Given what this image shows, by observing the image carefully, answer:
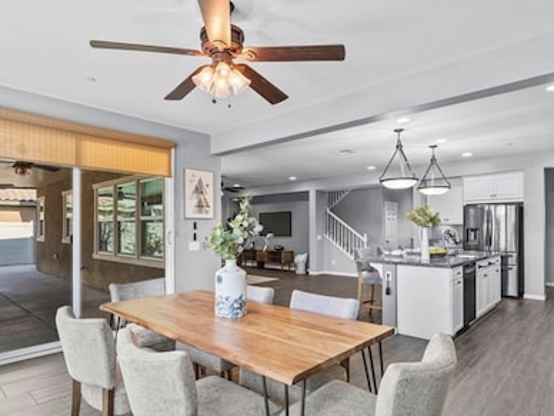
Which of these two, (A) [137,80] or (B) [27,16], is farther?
(A) [137,80]

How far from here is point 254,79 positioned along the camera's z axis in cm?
226

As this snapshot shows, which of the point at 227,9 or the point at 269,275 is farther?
the point at 269,275

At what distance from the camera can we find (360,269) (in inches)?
214

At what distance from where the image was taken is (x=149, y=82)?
3.35 metres

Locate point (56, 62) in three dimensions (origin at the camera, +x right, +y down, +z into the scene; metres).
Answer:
(-1.78, -1.17, 2.91)

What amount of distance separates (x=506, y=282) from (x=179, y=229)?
19.5 feet

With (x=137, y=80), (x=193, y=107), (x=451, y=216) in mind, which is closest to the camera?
(x=137, y=80)

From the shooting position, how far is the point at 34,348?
3.45m

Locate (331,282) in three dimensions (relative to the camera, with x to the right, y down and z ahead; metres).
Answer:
(1.28, 1.78, 8.70)

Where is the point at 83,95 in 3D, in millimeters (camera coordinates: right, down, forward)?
(-1943, -1122, 3627)

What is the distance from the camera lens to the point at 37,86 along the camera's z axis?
11.1 feet

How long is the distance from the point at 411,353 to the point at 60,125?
425 centimetres

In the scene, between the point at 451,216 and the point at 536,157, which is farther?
the point at 451,216

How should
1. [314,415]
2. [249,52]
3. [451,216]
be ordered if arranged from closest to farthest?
[314,415]
[249,52]
[451,216]

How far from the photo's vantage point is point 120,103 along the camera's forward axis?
3885 millimetres

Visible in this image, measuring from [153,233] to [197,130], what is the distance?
4.95 ft

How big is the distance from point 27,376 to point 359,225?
9.26m

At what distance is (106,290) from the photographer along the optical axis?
4.36 metres

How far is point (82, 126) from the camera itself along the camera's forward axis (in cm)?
375

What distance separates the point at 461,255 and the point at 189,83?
483 centimetres

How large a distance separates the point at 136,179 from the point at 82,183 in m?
0.87

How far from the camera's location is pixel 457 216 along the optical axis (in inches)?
326
